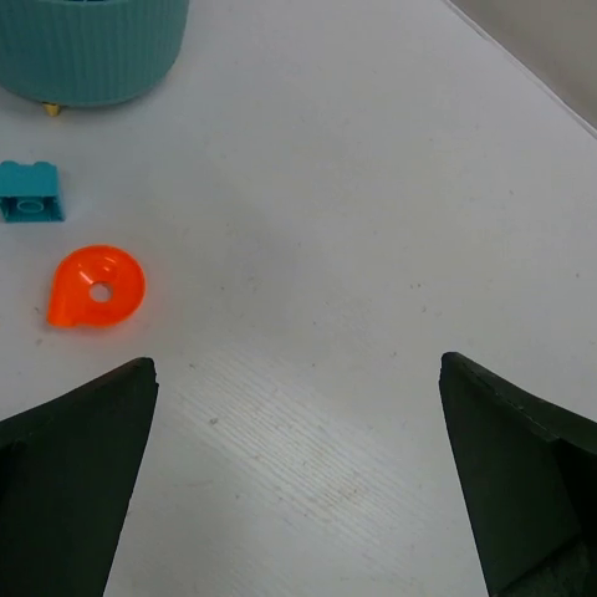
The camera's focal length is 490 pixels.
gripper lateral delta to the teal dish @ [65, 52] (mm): left by 125
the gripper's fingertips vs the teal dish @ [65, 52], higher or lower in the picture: lower
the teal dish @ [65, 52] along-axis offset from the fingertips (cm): 18.3
